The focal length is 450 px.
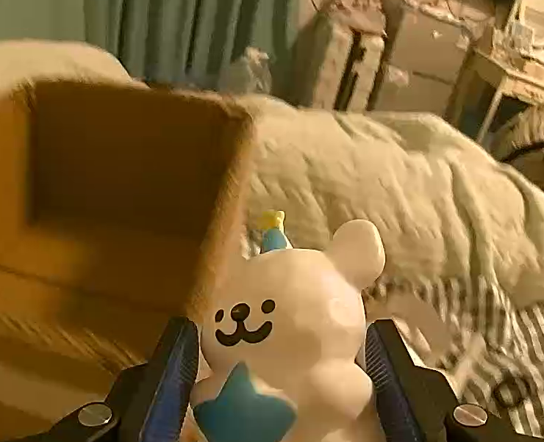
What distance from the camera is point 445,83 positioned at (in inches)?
79.91

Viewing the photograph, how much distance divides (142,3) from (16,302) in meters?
2.160

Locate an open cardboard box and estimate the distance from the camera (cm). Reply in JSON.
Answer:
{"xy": [56, 219], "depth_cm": 41.6}

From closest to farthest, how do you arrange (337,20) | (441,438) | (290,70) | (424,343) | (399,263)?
(441,438), (424,343), (399,263), (337,20), (290,70)

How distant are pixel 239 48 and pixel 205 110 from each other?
2.006 metres

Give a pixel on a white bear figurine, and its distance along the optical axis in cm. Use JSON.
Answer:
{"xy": [298, 359], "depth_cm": 9.6}

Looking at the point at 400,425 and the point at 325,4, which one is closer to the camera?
the point at 400,425

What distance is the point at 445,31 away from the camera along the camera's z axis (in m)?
1.877

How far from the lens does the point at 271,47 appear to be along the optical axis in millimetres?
2200

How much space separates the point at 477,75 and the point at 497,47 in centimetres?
21.4

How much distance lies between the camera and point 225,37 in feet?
7.193

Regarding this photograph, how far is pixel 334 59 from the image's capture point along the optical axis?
1909 millimetres

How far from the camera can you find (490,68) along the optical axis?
199.3cm

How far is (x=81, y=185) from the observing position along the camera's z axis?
0.415m

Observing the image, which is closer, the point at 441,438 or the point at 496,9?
the point at 441,438

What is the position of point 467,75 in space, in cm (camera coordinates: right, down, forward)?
(100.1, -74.5, 207.7)

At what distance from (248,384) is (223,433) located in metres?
0.013

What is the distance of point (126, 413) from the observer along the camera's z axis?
0.242 feet

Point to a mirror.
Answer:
[526, 58]

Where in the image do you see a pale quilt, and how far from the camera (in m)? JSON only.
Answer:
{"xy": [409, 183], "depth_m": 0.561}

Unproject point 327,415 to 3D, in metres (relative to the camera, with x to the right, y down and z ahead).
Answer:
(0.012, 0.042, 0.090)
